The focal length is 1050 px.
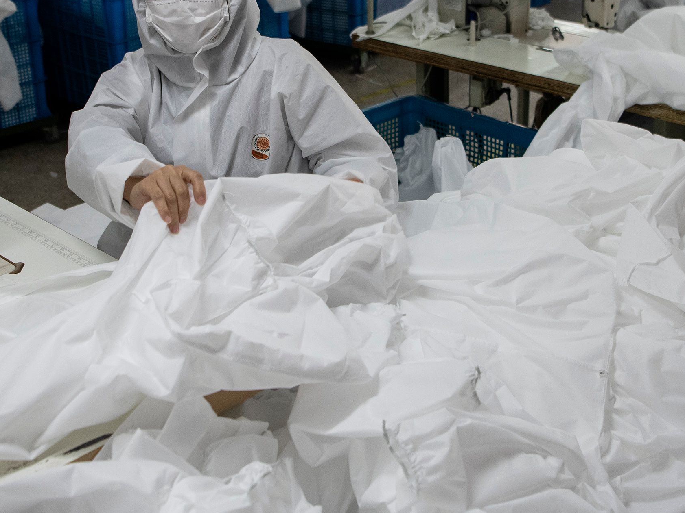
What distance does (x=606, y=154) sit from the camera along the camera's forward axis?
2.55 metres

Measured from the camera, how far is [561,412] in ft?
5.76

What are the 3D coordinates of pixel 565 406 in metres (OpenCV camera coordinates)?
(0.38, 0.25, 1.76)

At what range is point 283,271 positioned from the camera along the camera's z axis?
1788 mm

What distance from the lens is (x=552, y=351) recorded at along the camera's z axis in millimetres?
1842

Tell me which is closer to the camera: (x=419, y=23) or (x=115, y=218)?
(x=115, y=218)

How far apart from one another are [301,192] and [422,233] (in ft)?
1.41

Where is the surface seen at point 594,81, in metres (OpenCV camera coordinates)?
(0.72, -0.51, 2.96)

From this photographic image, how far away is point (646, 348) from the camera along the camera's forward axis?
1859 mm

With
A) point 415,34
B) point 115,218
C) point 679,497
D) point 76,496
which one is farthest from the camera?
point 415,34

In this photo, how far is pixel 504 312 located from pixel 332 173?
0.54m

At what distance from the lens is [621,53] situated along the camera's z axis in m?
2.96

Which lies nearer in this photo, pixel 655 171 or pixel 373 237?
pixel 373 237

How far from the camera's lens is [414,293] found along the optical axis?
201 cm

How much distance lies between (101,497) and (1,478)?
0.16m

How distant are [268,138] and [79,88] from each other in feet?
8.92

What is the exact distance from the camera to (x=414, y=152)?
3.38 metres

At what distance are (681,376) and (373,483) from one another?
2.11 ft

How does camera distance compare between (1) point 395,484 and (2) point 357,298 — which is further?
(2) point 357,298

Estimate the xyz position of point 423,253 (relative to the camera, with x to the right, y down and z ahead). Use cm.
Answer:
(16, -1, 211)

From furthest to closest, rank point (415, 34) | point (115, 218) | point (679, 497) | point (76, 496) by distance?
point (415, 34), point (115, 218), point (679, 497), point (76, 496)

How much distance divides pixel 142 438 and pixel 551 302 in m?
0.84

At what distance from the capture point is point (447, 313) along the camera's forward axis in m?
1.93
